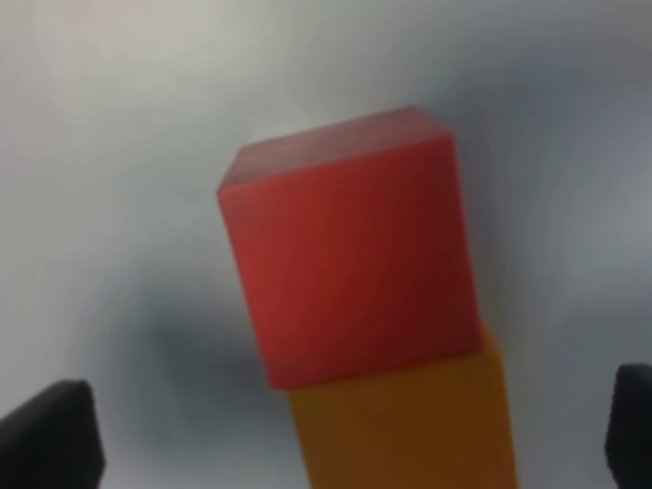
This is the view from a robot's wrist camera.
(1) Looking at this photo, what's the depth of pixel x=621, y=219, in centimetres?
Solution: 15.1 centimetres
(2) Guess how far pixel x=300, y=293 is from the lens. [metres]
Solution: 0.109 metres
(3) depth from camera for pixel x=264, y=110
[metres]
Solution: 0.136 metres
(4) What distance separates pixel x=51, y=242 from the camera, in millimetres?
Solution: 140 millimetres
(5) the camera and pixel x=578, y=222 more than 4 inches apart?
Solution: yes
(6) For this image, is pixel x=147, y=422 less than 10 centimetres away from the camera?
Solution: no
